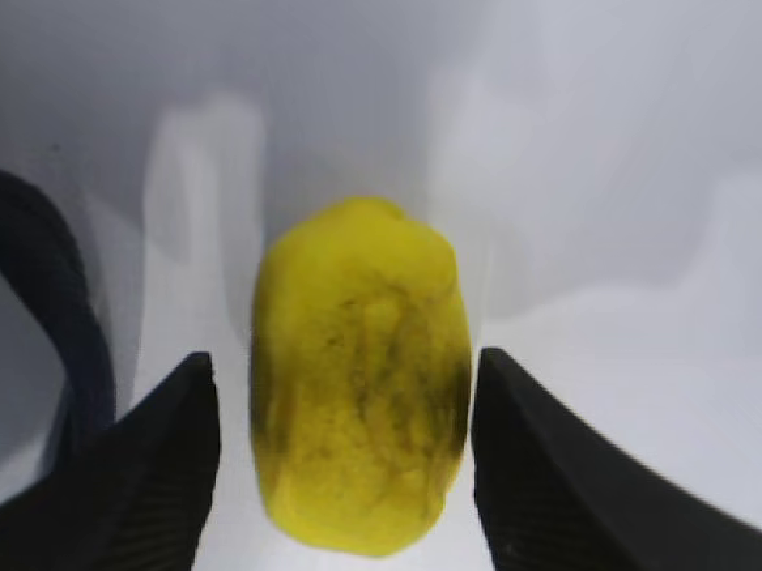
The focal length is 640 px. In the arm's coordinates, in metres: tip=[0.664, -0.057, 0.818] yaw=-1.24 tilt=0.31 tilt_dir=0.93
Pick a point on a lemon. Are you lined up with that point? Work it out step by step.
Lemon: pixel (361, 375)
Where the gripper would land: (340, 395)
Offset right in the picture ≈ 0.005 m
Offset up in the picture ≈ 0.009 m
Picture right, in the arm's axes = (cos(yaw), sin(yaw)) = (cos(-1.24), sin(-1.24)) = (0.325, -0.946)
Picture up, in the arm's axes = (-sin(yaw), cos(yaw)) = (0.946, 0.325)
Move = offset right · picture right + offset up · picture up = 0.005 · (0.325, -0.946) + 0.009 · (0.946, 0.325) = (0.010, -0.002) m
Target = tip + move = (0.664, -0.057) + (0.010, -0.002) = (0.674, -0.059) m
Distance to move = √(0.010² + (-0.002)²) = 0.010 m
Lined up (within 0.02 m)? 0.010 < 0.02, so yes
